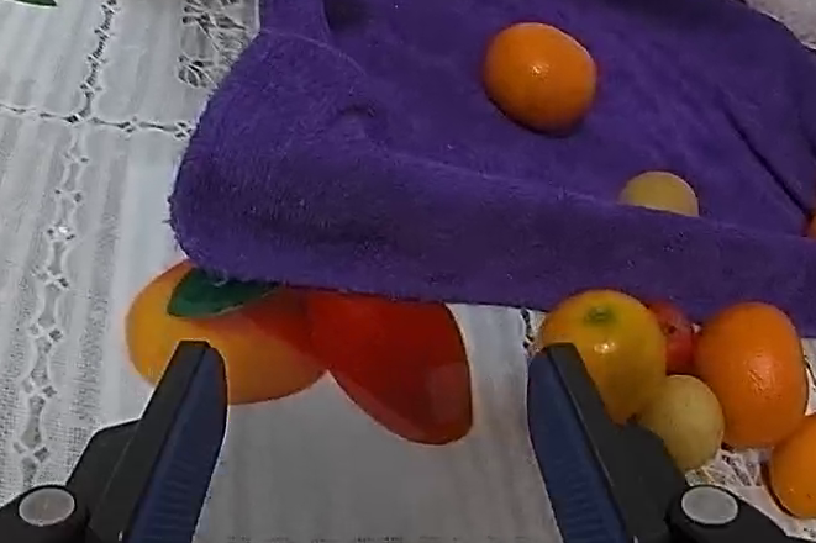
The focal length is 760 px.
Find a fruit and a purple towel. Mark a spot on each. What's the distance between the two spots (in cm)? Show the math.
Fruit: pixel (536, 72), depth ~ 25.3 cm
Purple towel: pixel (351, 154), depth ~ 16.1 cm
Offset across the image ~ 6.7 cm
Depth offset = 25.3 - 16.1 = 9.2 cm
Distance = sqrt(offset across the image**2 + depth offset**2) = sqrt(6.7**2 + 9.2**2) = 11.4 cm
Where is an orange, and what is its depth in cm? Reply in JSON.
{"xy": [748, 344], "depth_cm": 18.2}
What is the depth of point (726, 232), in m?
0.205
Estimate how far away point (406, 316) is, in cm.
18.6
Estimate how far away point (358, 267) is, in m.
0.176
